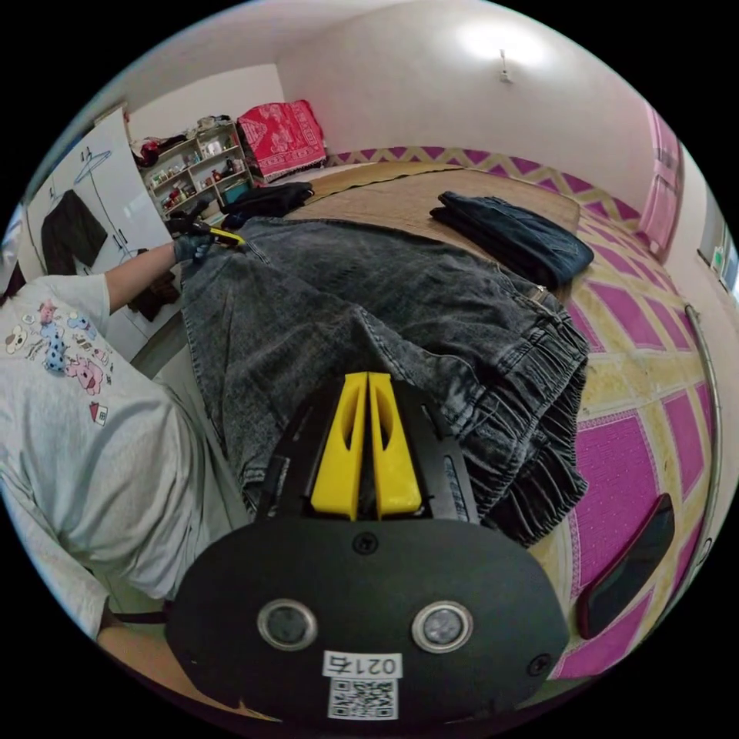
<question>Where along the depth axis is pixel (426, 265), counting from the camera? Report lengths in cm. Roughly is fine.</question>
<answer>Pixel (426, 265) sits about 30 centimeters away.</answer>
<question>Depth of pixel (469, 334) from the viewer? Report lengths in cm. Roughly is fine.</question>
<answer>Its depth is about 20 centimeters.</answer>
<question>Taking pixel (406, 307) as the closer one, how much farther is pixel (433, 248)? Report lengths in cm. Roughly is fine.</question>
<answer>Close to 8 centimeters.</answer>
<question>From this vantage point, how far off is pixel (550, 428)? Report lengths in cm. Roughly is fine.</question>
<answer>15 centimeters from the camera.</answer>
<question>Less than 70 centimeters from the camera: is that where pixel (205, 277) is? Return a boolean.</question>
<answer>True</answer>
